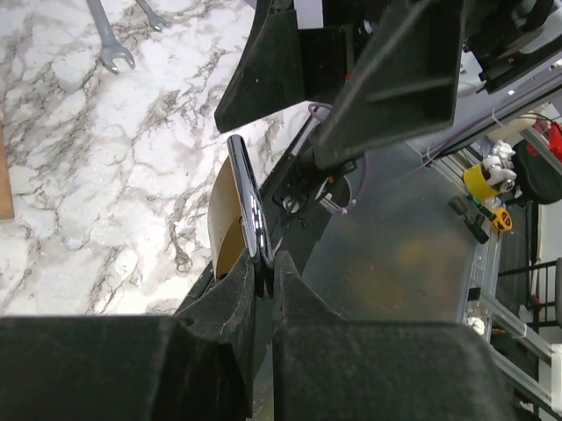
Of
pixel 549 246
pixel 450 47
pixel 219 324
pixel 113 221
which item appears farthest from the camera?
pixel 549 246

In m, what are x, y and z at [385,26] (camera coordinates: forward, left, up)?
(0.150, -0.045, 0.083)

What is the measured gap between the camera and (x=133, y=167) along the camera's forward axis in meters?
0.500

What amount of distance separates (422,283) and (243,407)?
0.703 metres

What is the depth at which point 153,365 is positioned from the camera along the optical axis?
0.103 feet

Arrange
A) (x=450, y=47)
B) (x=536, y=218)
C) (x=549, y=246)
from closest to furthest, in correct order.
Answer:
(x=450, y=47)
(x=549, y=246)
(x=536, y=218)

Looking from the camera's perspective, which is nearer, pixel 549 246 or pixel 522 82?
pixel 522 82

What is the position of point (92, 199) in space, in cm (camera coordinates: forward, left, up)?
(46.0, 25.7, 2.1)

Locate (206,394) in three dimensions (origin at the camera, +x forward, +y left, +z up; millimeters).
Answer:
(43, 10, -23)

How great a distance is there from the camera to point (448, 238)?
2.586ft

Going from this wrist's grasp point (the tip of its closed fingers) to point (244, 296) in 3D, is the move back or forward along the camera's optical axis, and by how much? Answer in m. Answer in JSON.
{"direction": "back", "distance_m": 0.056}

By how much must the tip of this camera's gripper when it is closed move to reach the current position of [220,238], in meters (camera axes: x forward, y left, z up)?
(0.047, 0.029, 0.005)

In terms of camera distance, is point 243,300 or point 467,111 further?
point 467,111

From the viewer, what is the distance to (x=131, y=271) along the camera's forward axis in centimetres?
45.4

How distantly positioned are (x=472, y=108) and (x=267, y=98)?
0.647 m

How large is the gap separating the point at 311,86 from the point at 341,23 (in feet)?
0.151

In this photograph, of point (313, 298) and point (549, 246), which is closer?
point (313, 298)

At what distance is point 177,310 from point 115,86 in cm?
35.3

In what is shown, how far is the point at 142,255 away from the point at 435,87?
16.39 inches

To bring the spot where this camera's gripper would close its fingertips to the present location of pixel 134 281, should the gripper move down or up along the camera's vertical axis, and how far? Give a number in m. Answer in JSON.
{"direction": "down", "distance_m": 0.070}

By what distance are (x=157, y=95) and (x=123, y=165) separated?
140 millimetres

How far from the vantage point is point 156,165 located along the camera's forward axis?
0.517m

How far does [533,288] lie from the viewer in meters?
2.280

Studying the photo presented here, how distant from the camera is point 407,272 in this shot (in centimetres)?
69.3

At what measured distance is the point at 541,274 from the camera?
2287 millimetres

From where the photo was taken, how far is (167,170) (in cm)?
52.3

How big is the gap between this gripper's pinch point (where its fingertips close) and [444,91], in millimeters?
121
